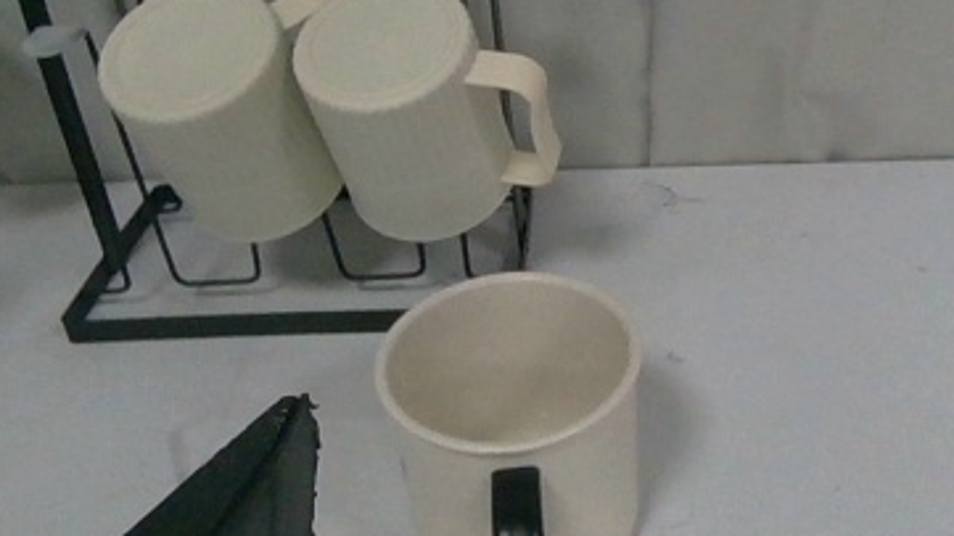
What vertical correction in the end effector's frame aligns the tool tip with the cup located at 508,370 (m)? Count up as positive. -0.227
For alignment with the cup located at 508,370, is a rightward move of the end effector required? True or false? False.
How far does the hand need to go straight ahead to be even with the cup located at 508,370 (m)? 0.264
